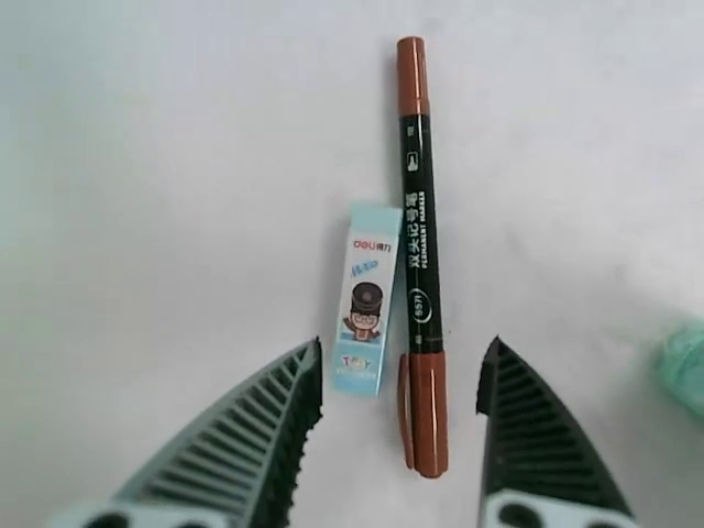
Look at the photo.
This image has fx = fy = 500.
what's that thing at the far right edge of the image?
It's a partly visible, blurry teal-green object, cut off by the frame.
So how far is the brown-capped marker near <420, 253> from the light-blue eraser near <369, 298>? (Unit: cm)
2.3
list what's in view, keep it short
double-ended marker, light-blue eraser-like packet, teal-green object, gripper fingers, white surface
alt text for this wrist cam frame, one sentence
A gripper's black ribbed fingers reach toward a marker and a small light-blue packet on a white surface.
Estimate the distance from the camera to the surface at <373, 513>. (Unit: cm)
17.5
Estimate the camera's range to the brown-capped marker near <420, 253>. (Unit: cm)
16.4
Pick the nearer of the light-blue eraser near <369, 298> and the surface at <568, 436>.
surface at <568, 436>
